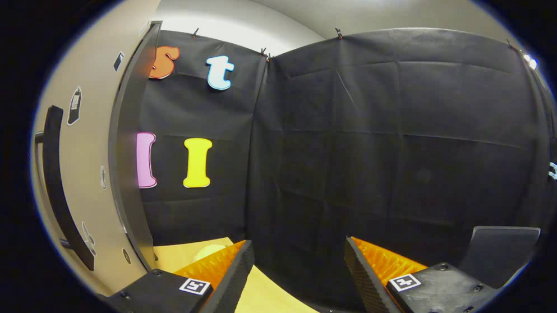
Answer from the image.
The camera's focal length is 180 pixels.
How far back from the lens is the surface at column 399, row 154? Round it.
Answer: 23 in.
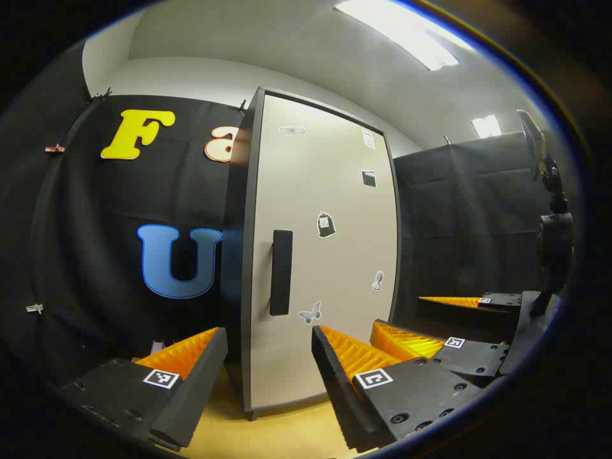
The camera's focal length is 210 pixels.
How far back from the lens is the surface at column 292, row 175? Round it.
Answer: 14 in.
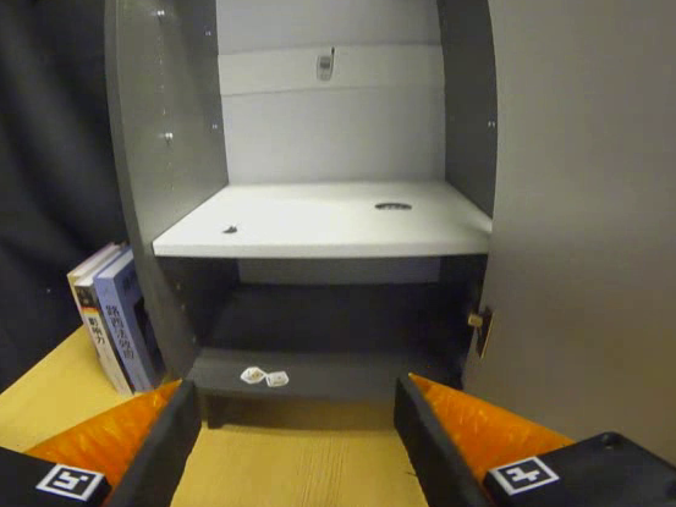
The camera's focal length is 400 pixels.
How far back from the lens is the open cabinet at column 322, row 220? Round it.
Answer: 16 in.
